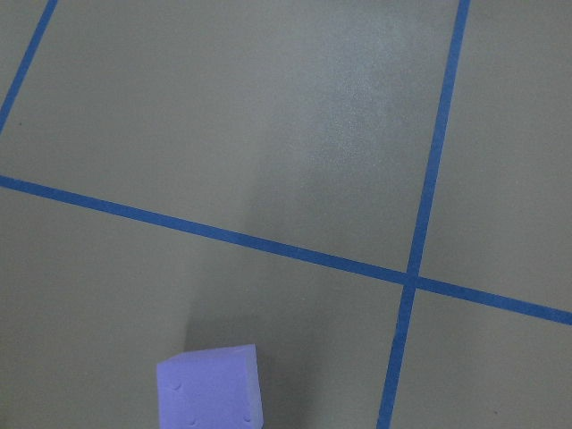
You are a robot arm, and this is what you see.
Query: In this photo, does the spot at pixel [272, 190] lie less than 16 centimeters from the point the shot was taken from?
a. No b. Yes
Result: a
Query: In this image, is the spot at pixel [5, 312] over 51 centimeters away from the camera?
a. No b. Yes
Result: a
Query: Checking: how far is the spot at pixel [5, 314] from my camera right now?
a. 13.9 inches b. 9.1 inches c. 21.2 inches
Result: a
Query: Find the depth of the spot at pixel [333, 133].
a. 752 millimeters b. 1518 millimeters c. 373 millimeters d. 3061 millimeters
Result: c
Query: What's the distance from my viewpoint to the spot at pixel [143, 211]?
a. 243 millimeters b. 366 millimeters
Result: b
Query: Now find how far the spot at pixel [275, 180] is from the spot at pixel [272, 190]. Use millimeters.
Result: 10 millimeters
